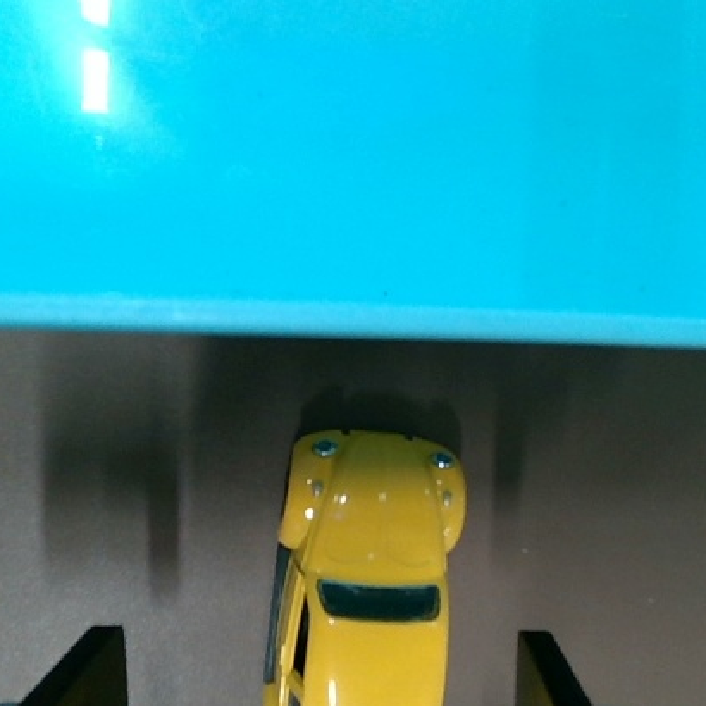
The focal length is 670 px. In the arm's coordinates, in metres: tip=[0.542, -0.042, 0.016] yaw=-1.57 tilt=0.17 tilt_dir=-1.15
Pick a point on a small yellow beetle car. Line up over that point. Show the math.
Small yellow beetle car: pixel (359, 632)
Where the gripper would land: (326, 644)
Offset right in the image ≈ 0.007 m
Offset up in the image ≈ 0.005 m
Image right, in the arm's axes = (cos(yaw), sin(yaw)) = (cos(-1.57), sin(-1.57)) = (0.001, -1.000)
Image up, in the arm's axes = (-sin(yaw), cos(yaw)) = (1.000, 0.001)
Move = offset right × image right + offset up × image up = 0.007 × (0.001, -1.000) + 0.005 × (1.000, 0.001) = (0.005, -0.007) m
Target = tip + move = (0.542, -0.042) + (0.005, -0.007) = (0.547, -0.049) m
Length of the move = √(0.005² + (-0.007)²) = 0.009 m
Lined up before the move (within 0.02 m)? 0.009 < 0.02, so yes
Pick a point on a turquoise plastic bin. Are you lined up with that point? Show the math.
Turquoise plastic bin: pixel (334, 159)
Where the gripper would land: (326, 644)
Offset right in the image ≈ 0.006 m
Offset up in the image ≈ 0.126 m
Image right, in the arm's axes = (cos(yaw), sin(yaw)) = (cos(-1.57), sin(-1.57)) = (0.001, -1.000)
Image up, in the arm's axes = (-sin(yaw), cos(yaw)) = (1.000, 0.001)
Move = offset right × image right + offset up × image up = 0.006 × (0.001, -1.000) + 0.126 × (1.000, 0.001) = (0.126, -0.006) m
Target = tip + move = (0.542, -0.042) + (0.126, -0.006) = (0.668, -0.048) m
Length of the move = √(0.126² + (-0.006)²) = 0.126 m
Lined up (within 0.02 m)? 0.126 ≥ 0.02, so no
